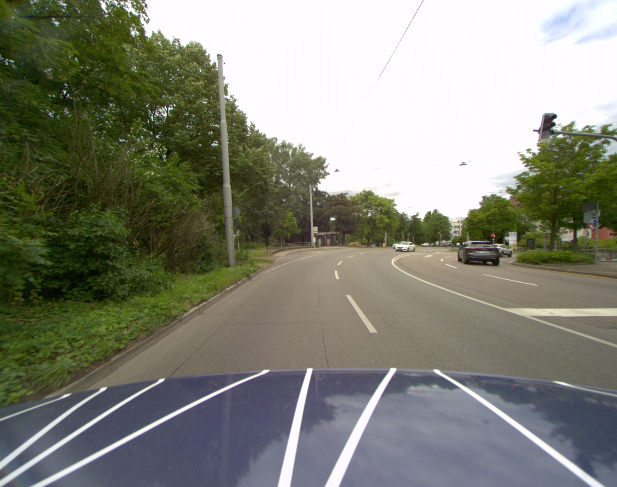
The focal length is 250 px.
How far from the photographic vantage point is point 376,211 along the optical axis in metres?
51.0

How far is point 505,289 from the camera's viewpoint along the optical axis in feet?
27.2

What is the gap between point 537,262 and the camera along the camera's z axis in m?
15.1

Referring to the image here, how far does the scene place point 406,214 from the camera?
229ft

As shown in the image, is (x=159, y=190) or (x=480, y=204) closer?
(x=159, y=190)

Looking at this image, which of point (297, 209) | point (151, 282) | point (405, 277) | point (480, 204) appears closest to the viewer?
point (151, 282)

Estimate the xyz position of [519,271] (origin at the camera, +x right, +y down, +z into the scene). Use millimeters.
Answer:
(11622, 1553, 13438)

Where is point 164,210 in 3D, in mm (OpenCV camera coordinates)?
(-4611, -1057, 8020)

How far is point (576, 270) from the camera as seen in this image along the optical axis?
1246 cm

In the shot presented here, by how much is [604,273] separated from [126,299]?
18.3 m

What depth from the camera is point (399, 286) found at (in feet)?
30.3

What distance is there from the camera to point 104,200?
5843 mm

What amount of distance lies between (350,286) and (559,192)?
51.5 feet

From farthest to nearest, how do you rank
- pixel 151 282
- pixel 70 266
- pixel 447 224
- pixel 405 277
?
pixel 447 224, pixel 405 277, pixel 151 282, pixel 70 266

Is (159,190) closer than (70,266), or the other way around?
(70,266)

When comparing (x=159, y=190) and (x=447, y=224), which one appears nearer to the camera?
(x=159, y=190)

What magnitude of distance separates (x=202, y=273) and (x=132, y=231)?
13.0 feet

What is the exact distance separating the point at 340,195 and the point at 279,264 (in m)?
34.6

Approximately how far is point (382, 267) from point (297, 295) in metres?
9.75

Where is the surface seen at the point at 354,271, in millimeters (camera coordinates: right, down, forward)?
(2603, 1576, 13709)

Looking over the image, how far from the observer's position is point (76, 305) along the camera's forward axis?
453 cm

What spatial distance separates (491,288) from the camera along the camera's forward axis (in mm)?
8498

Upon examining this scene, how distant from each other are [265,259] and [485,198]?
252ft
